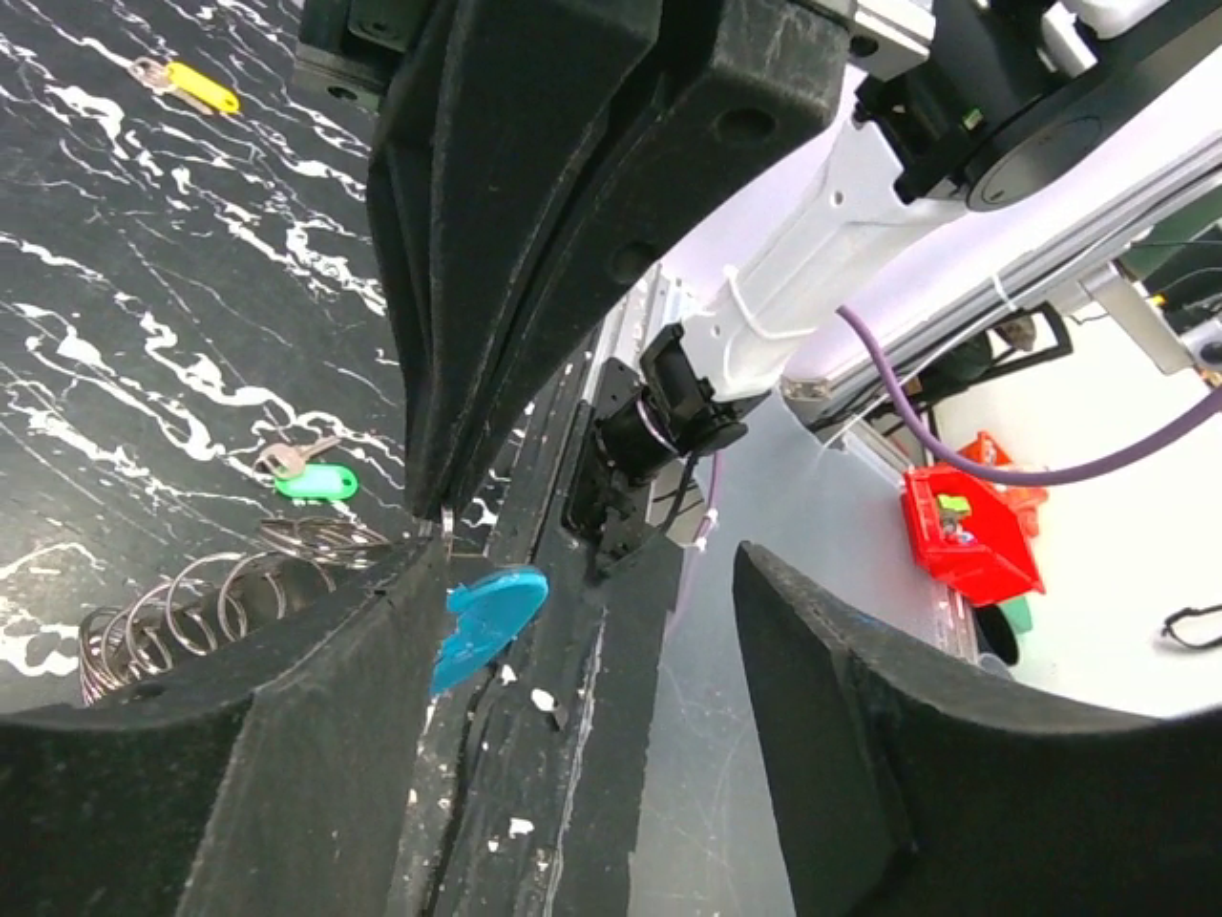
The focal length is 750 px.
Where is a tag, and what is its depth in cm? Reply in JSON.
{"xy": [325, 482], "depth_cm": 44.3}
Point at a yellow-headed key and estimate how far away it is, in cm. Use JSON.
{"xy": [184, 77], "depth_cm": 52.6}
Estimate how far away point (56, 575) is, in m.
0.337
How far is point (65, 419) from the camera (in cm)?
37.1
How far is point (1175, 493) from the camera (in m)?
2.234
